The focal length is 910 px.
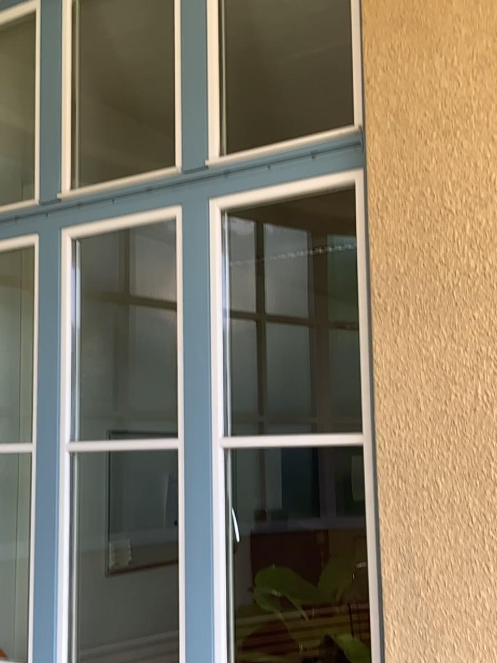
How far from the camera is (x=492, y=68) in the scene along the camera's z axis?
87.2 inches

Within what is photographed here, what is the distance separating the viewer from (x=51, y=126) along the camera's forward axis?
3.18 metres

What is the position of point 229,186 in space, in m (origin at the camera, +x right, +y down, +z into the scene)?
(-0.06, -0.44, 2.77)

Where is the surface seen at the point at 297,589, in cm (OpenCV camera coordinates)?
(14, 76, 266)

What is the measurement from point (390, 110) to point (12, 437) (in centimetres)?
221

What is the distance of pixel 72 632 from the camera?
3.05 m

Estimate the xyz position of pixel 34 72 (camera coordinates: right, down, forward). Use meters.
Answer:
(-0.78, -0.94, 3.26)

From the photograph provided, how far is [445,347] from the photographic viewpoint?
2205 mm

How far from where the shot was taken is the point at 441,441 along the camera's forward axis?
2.18m

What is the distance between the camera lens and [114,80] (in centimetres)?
430

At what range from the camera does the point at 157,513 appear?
14.6 feet

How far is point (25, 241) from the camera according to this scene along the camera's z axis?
322cm

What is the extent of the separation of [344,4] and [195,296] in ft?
4.85

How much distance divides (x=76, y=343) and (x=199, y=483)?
1945mm

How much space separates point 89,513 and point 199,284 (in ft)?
6.65

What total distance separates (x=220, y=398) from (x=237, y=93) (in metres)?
2.12

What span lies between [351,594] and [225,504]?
0.47 m

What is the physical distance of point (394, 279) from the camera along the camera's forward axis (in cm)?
231
